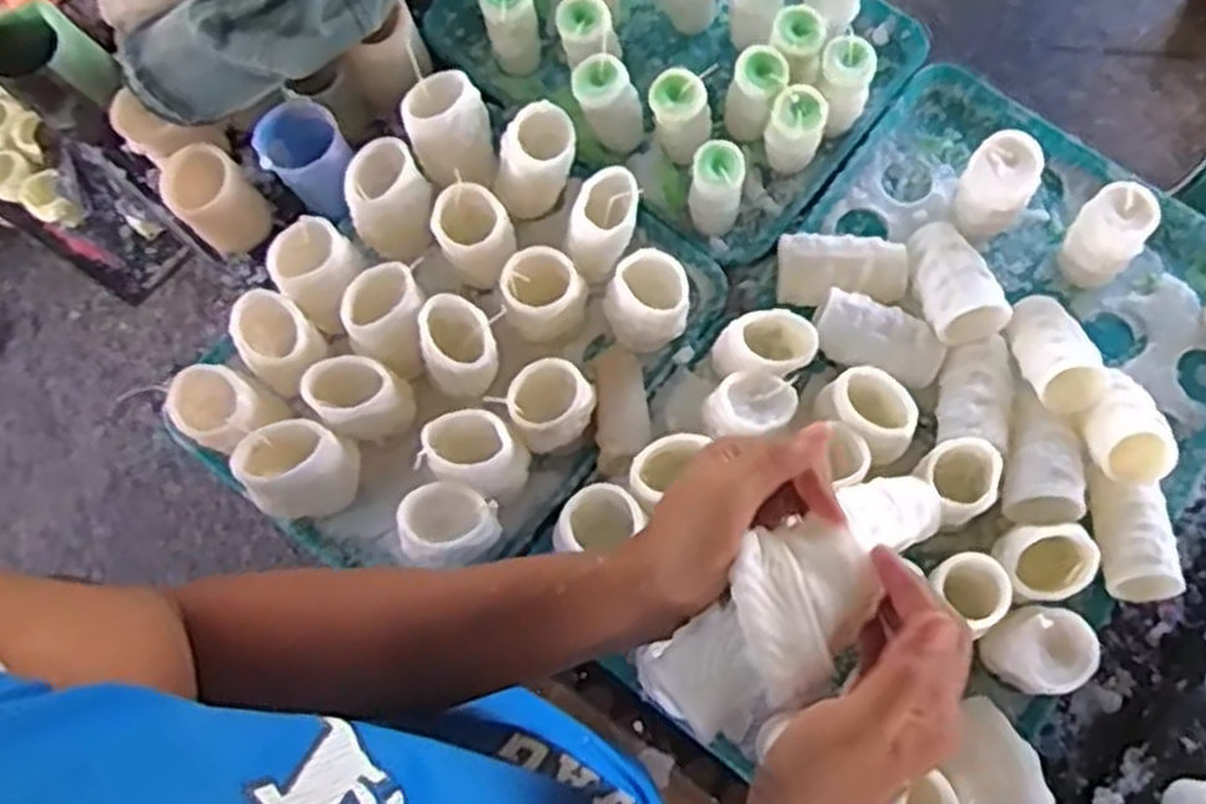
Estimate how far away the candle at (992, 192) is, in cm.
87.4
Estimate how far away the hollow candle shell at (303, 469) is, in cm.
76.8
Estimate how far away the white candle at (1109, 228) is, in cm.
86.5
